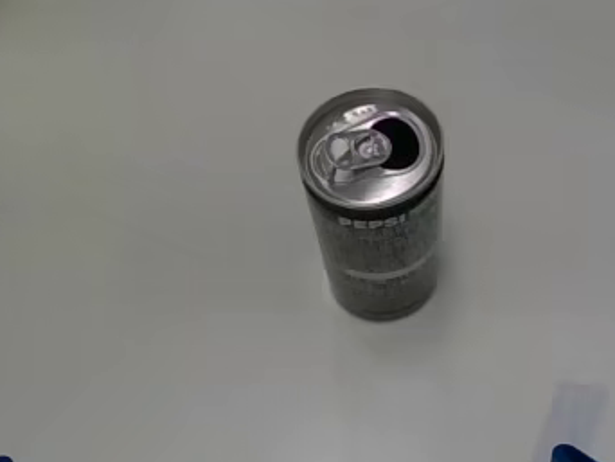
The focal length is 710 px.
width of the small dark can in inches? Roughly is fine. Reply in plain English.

Roughly 2 inches.

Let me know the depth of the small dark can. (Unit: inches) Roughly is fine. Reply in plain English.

The small dark can sits about 10 inches away.

